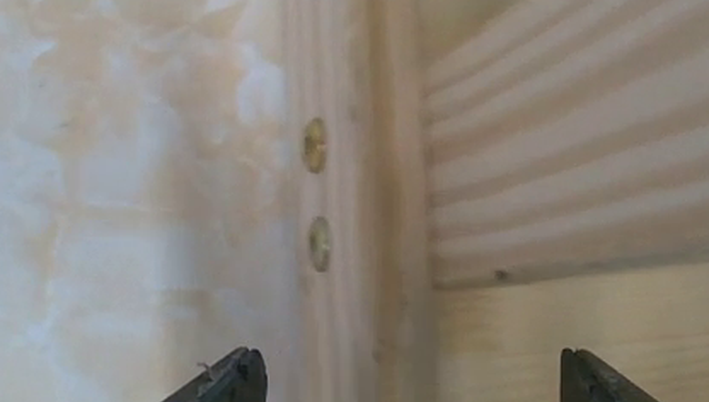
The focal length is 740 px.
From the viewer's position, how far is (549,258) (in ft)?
0.372

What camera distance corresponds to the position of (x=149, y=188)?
0.603 feet

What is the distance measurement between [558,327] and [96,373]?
126 millimetres

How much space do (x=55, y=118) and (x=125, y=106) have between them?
1.6cm

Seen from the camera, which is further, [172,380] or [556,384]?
[556,384]

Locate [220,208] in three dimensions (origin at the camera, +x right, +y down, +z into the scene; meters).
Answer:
(-0.033, 0.002, 0.189)

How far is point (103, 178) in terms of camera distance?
0.594 ft

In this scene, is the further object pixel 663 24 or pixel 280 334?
pixel 280 334

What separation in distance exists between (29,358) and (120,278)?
0.026 metres

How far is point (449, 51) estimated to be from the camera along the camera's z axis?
0.480 ft

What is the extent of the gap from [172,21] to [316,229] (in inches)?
2.67

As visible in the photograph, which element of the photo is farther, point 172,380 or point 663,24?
point 172,380

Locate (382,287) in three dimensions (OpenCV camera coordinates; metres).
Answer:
(0.006, 0.017, 0.145)

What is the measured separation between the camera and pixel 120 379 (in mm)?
174

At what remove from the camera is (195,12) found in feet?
0.644

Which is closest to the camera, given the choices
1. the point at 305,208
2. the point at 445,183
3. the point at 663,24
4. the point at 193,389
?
the point at 663,24

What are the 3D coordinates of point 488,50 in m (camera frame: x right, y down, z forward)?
(0.024, -0.026, 0.132)

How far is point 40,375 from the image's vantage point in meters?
0.169

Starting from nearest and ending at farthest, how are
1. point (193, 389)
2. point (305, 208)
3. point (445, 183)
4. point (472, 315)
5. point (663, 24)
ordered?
point (663, 24)
point (193, 389)
point (445, 183)
point (305, 208)
point (472, 315)

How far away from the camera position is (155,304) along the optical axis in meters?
0.180

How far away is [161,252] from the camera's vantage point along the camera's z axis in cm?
18.2

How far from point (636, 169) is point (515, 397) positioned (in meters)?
0.124

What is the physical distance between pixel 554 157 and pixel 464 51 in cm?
3.6
